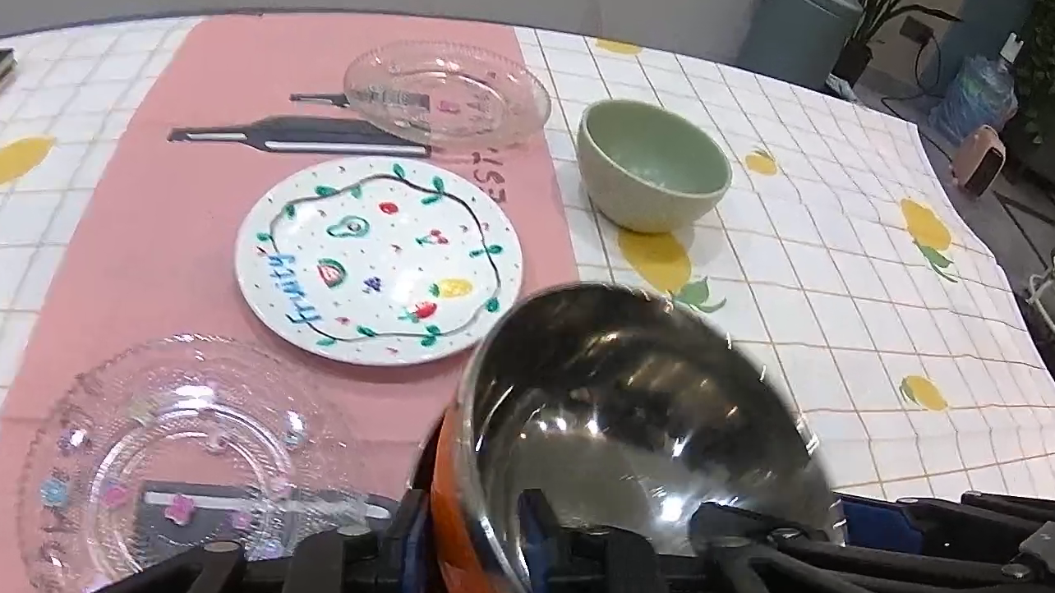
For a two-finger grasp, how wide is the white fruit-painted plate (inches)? 6 inches.
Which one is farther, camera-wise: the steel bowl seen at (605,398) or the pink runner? The pink runner.
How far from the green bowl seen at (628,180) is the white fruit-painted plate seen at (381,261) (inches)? 6 inches.
